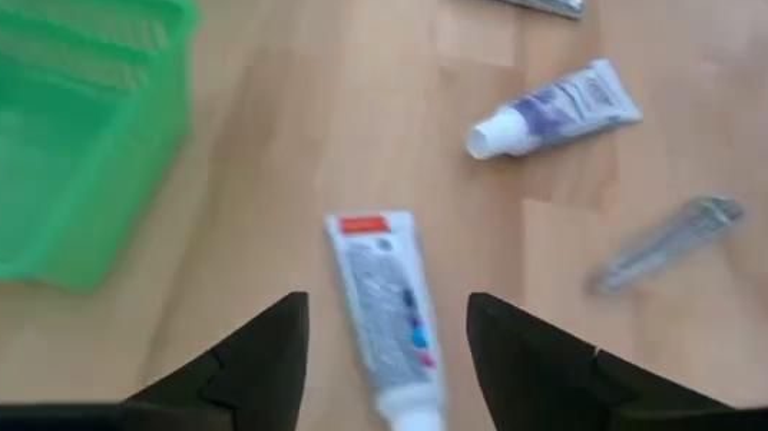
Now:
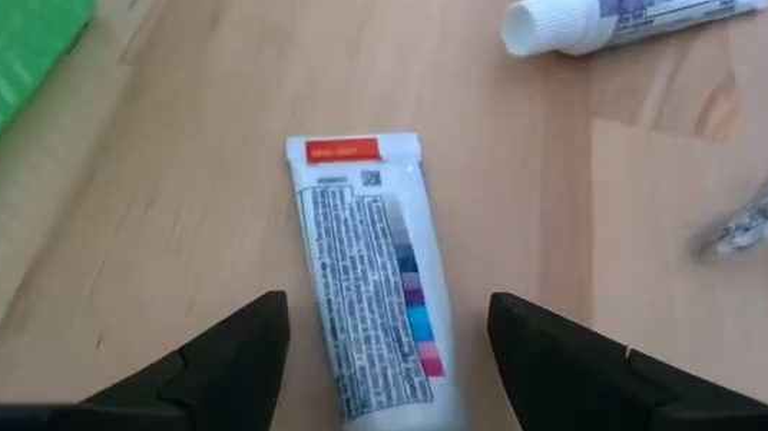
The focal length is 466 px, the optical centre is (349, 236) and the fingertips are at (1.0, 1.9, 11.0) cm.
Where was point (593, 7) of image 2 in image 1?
[524, 128]
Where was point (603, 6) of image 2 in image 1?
[530, 127]
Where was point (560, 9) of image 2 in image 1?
[504, 129]
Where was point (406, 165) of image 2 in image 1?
[404, 234]
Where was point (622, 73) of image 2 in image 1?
[544, 167]
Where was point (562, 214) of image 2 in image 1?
[506, 264]
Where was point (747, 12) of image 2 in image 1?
[627, 123]
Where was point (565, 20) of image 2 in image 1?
[508, 136]
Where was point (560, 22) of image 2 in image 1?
[502, 139]
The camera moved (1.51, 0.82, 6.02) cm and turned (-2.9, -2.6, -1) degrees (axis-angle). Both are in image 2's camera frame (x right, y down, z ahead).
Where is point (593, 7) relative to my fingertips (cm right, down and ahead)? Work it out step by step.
Same point in image 1: (524, 128)
Lens distortion: small
With the camera's turn undone = (524, 128) rotated by (2.9, 2.6, 1) degrees = (553, 104)
Disparity in y = 104 − 7 = 97 px
Pixels from centre = 104 − 236 = -132 px
Depth = (focal length × move down − pixels from centre × move ahead) / disparity = (466 × 0.82 − (-132) × 6.02) / 97 = (382.12 − (-794.64)) / 97 = 1176.76 / 97 = 12.1 cm
Right of the camera ≈ 6.4 cm
Down from the camera ≈ -6.0 cm
From the fingertips = (right, down, depth) − fingertips = (6.4, -6.0, 12.1) − (1.0, 1.9, 11.0) = (5.4, -7.9, 1.1) cm
Between the fingers? no
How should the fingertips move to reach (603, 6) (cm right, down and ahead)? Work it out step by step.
Same point in image 1: (530, 127)
Lens distortion: small
With the camera's turn undone = (530, 127) rotated by (2.9, 2.6, 1) degrees = (560, 103)
Disparity in y = 103 − 6 = 97 px
Pixels from centre = 103 − 236 = -133 px
Depth = (focal length × move down − pixels from centre × move ahead) / disparity = (466 × 0.82 − (-133) × 6.02) / 97 = (382.12 − (-800.66)) / 97 = 1182.78 / 97 = 12.2 cm
Right of the camera ≈ 6.8 cm
Down from the camera ≈ -6.1 cm
From the fingertips = (right, down, depth) − fingertips = (6.8, -6.1, 12.2) − (1.0, 1.9, 11.0) = (5.8, -8.0, 1.2) cm
Between the fingers? no
